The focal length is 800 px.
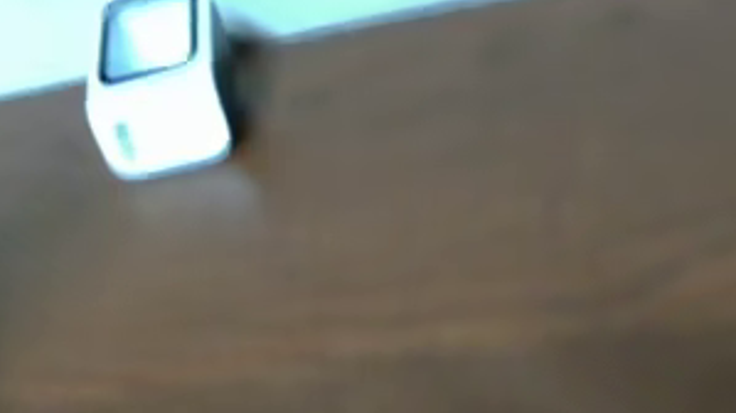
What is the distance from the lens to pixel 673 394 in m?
0.329

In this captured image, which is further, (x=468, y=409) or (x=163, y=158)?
(x=163, y=158)

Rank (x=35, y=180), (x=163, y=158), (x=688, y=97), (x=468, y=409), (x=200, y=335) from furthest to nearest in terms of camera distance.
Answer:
1. (x=35, y=180)
2. (x=163, y=158)
3. (x=688, y=97)
4. (x=200, y=335)
5. (x=468, y=409)

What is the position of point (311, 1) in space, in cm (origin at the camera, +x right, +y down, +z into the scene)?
(-4.5, -16.6, 63.7)

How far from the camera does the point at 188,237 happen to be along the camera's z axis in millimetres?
488

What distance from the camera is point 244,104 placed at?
0.592 meters

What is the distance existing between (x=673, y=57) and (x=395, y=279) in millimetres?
243

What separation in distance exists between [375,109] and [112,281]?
20.2 cm

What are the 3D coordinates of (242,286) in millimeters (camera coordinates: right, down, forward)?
(-68, 43, 442)

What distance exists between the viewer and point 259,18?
64.9 cm

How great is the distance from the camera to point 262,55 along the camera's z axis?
2.114ft

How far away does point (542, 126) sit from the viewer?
48.3cm

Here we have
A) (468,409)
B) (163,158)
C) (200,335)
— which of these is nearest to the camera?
(468,409)

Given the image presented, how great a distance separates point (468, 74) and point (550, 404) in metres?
0.270

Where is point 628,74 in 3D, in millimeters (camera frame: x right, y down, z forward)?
(167, -84, 503)

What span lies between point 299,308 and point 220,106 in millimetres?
162

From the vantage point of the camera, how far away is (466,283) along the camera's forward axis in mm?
403

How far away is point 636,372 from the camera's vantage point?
13.43 inches

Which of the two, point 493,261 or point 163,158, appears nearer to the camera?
point 493,261

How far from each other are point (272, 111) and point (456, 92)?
136 millimetres

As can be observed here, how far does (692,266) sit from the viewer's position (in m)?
0.375

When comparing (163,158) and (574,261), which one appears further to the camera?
(163,158)

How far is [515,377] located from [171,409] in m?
0.164
